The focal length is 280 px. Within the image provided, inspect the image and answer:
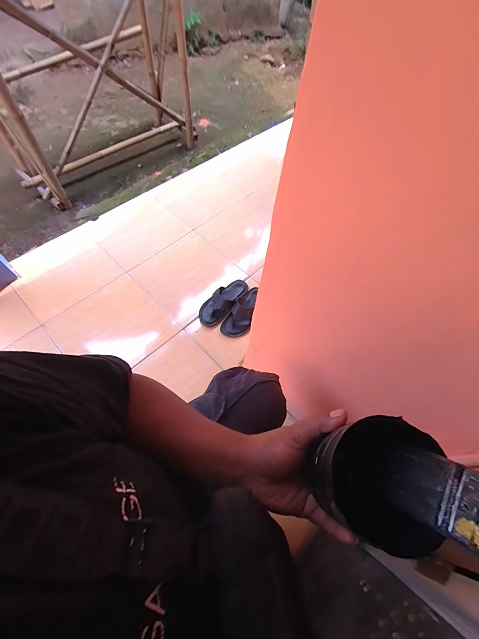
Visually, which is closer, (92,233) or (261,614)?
(261,614)

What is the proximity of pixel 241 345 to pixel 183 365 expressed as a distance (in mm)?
240

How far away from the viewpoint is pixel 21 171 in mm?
2158

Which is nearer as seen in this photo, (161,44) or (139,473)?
(139,473)

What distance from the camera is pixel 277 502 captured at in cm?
28.8

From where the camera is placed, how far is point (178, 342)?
3.703 ft

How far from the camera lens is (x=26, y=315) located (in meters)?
1.118

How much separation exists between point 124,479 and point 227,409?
12.69 inches

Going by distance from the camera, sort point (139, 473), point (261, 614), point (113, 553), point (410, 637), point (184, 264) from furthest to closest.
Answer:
point (184, 264) → point (410, 637) → point (139, 473) → point (261, 614) → point (113, 553)

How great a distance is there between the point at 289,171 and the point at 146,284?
3.329 ft

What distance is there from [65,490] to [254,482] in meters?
0.184

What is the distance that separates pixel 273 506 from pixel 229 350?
2.727 ft

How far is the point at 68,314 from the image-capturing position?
1.160m

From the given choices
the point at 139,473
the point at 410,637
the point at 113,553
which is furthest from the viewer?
the point at 410,637

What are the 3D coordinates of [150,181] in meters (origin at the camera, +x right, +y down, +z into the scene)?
(-0.676, -1.046, 2.139)

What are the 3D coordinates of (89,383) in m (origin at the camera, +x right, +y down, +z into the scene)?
(-0.159, 0.067, 0.297)

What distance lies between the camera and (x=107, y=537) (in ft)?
0.575

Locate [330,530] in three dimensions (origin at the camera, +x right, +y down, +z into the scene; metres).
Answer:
(0.085, 0.198, 0.264)

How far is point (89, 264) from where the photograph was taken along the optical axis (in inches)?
49.70

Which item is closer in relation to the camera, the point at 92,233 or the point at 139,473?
the point at 139,473

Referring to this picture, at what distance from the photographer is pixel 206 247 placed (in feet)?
4.404

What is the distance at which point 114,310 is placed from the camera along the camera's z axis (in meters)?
1.178

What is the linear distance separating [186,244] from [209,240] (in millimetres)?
129
